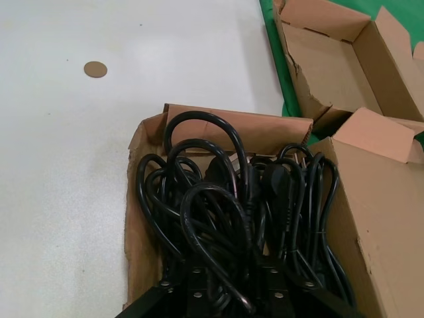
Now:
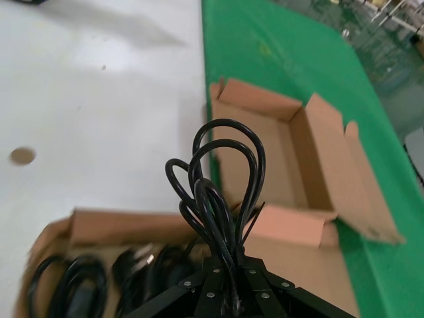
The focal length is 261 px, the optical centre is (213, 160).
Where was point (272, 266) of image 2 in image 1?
[366, 176]
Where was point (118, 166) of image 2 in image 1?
[190, 81]
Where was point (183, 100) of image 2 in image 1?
[241, 20]
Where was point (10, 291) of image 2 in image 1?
[111, 193]
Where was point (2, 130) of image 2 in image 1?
[72, 45]
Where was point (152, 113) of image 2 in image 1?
[213, 32]
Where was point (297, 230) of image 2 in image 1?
[386, 141]
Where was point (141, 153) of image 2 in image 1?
[210, 70]
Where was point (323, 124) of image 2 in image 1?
[393, 42]
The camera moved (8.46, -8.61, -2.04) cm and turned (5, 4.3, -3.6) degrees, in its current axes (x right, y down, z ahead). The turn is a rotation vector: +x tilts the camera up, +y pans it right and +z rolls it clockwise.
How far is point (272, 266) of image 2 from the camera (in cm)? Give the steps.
In image 1: (366, 176)
Lens distortion: small
With the camera's turn undone = (366, 176) rotated by (-5, -4.3, 3.6) degrees = (340, 207)
Shift in x = 340 - 272 = 68 px
Pixels from centre = 340 - 213 = 127 px
Depth = (focal length × move right - pixels from centre × move ahead) / shift = (261 × 8.46 - 127 × (-2.04)) / 68 = (2208.06 - (-259.08)) / 68 = 2467.14 / 68 = 36.3 cm
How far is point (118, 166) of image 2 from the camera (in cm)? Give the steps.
In image 1: (190, 81)
Lens distortion: small
With the camera's turn undone = (190, 81) rotated by (-5, -4.3, 3.6) degrees = (175, 103)
Shift in y = 103 - 166 = -63 px
Pixels from centre = 103 - 160 = -57 px
Depth = (focal length × move down - pixels from centre × move ahead) / shift = (261 × (-8.61) - (-57) × (-2.04)) / (-63) = (-2247.21 - 116.28) / (-63) = -2363.49 / (-63) = 37.5 cm
